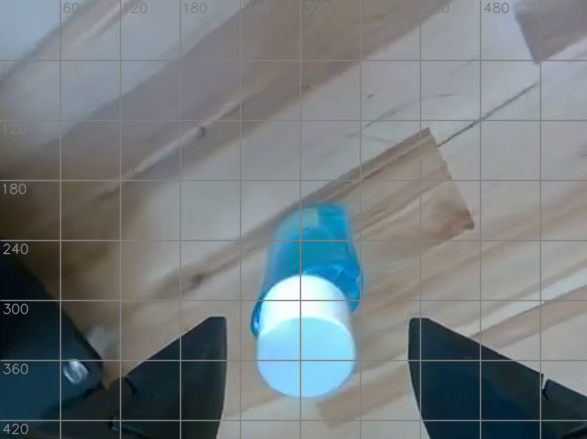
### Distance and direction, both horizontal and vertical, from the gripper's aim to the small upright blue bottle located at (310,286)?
Left 0.1 centimeters / up 1.3 centimeters.

